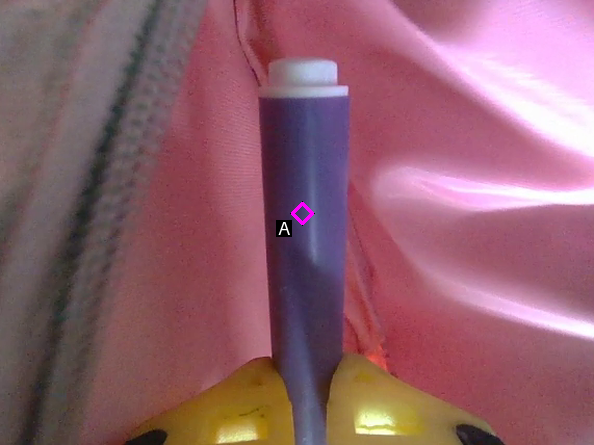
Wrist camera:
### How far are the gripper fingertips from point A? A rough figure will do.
About 0.04 metres.

